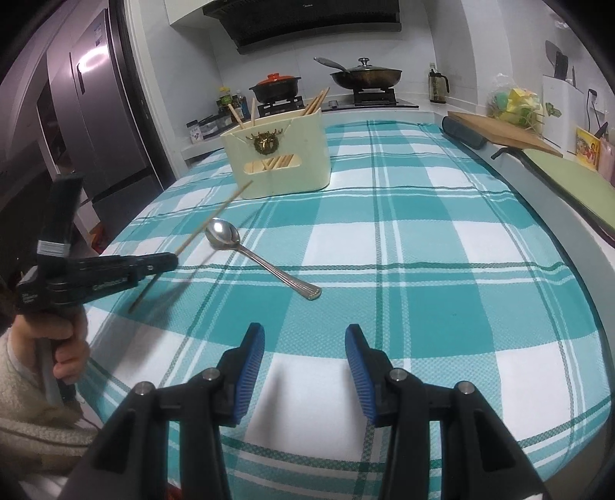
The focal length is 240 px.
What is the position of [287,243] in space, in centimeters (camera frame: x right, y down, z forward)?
(-1.9, -2.7, 27.7)

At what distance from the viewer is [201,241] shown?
327 mm

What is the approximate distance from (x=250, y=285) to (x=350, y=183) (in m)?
0.237

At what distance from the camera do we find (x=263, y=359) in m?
0.172

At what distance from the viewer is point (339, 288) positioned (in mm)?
211

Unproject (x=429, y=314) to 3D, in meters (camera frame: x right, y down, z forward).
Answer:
(0.102, 0.039, 0.169)

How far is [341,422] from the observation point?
0.125 metres

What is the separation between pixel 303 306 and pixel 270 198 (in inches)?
9.22

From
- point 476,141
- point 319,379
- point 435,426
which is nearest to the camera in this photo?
point 435,426

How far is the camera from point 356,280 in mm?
214

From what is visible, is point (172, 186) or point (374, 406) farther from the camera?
point (172, 186)

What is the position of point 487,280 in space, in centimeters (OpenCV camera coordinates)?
(17.5, 1.4, 17.4)

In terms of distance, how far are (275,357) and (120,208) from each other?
1503 mm

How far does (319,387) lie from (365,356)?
0.073 m

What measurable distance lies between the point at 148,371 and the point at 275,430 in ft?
0.452

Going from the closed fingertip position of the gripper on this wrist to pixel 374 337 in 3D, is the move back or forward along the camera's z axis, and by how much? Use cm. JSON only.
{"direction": "forward", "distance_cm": 3.9}

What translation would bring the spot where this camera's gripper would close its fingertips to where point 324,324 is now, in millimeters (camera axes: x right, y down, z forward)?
(16, 10, 57)

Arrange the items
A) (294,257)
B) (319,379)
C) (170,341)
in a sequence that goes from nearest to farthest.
(319,379), (170,341), (294,257)

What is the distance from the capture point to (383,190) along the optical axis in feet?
1.078

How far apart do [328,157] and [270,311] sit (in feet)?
0.987

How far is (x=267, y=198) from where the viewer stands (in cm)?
38.0

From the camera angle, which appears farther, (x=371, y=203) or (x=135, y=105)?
(x=135, y=105)

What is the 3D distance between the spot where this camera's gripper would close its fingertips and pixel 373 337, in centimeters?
6.7

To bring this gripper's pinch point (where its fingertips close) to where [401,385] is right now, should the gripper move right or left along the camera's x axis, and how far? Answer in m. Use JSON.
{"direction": "right", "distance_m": 0.033}

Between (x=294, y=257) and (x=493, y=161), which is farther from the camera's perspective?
(x=493, y=161)

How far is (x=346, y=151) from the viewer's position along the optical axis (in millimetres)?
490

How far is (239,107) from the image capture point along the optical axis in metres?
1.088
